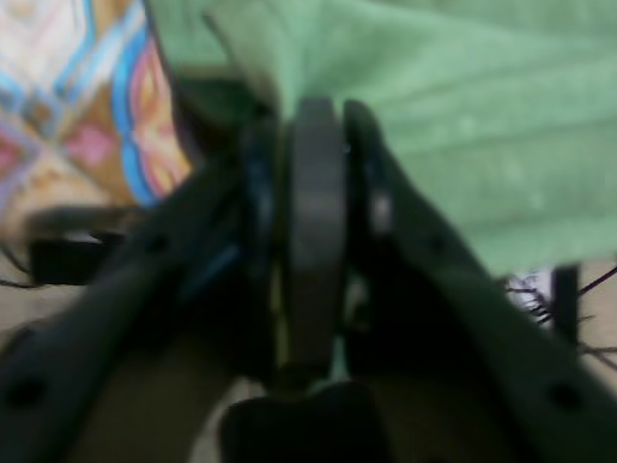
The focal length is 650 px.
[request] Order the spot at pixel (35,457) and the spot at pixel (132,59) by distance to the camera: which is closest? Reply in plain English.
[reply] The spot at pixel (35,457) is nearer the lens.
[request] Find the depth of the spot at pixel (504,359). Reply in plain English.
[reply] I'd say 6.8 centimeters.
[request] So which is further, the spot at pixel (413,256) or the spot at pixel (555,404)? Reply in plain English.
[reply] It's the spot at pixel (413,256).
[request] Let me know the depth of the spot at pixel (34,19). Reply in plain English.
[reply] Somewhere near 17.4 centimeters.
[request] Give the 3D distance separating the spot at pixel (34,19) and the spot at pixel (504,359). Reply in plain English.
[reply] 15.9 centimeters or so.
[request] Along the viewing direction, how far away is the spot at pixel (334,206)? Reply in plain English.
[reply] 9.7 centimeters or so.
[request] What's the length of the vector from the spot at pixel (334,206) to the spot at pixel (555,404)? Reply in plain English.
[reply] 4.4 centimeters or so.
